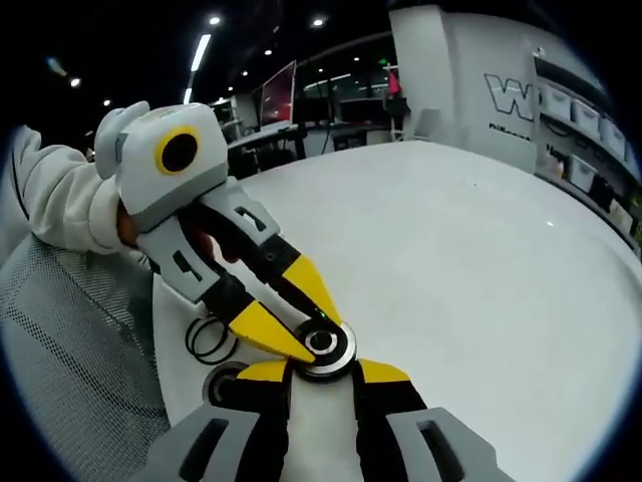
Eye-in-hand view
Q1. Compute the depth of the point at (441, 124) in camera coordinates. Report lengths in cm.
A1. I'd say 166.6 cm.

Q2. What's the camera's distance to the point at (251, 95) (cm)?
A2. Roughly 347.2 cm.

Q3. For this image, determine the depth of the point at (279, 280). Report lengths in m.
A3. Depth: 0.131 m.

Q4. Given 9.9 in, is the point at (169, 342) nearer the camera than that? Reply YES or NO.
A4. YES

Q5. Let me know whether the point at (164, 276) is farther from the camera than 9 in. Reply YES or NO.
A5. NO

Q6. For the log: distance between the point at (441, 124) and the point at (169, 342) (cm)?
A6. About 253.3 cm apart.

